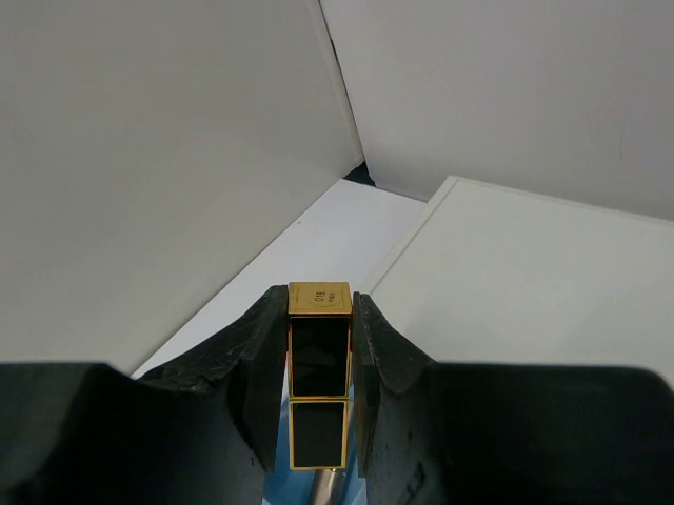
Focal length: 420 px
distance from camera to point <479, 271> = 28 centimeters.
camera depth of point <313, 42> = 53 centimeters.
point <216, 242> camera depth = 53 centimeters.
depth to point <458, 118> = 51 centimeters.
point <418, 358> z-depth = 9 centimeters.
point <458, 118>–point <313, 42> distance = 21 centimeters.
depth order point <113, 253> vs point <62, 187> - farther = Point <113, 253>.
